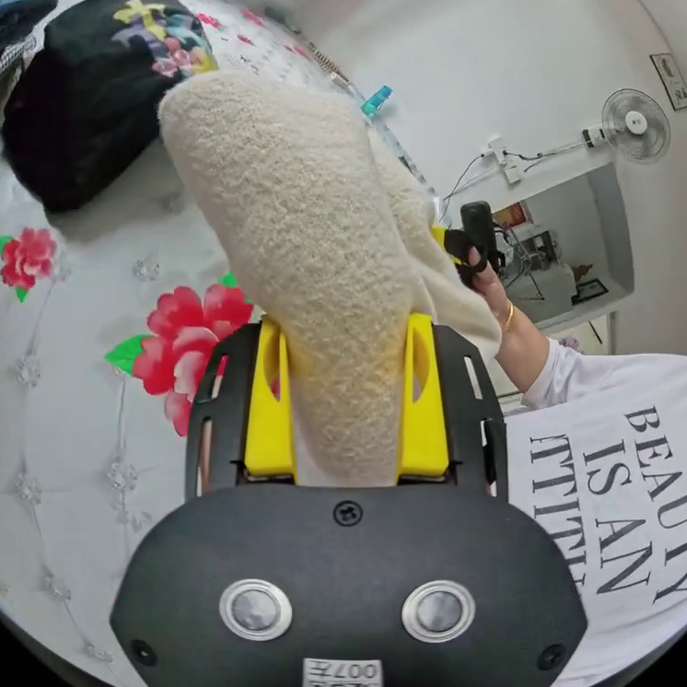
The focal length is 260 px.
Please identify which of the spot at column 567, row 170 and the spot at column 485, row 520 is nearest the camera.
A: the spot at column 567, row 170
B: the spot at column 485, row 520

B

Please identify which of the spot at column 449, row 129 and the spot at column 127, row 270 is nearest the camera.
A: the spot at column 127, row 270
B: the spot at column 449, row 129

A

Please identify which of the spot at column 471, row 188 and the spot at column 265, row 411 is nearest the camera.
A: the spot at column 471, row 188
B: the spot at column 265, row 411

B

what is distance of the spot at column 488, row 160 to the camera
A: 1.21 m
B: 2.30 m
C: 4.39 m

A

